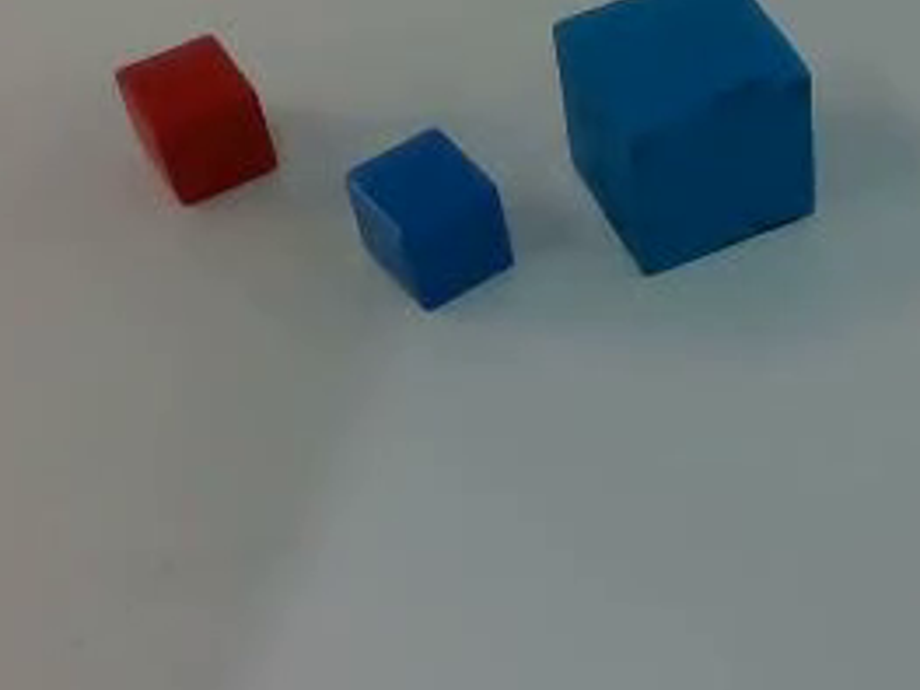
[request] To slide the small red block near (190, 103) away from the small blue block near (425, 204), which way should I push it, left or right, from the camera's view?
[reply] left
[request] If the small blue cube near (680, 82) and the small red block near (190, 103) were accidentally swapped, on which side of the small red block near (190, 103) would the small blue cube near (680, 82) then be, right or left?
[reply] left
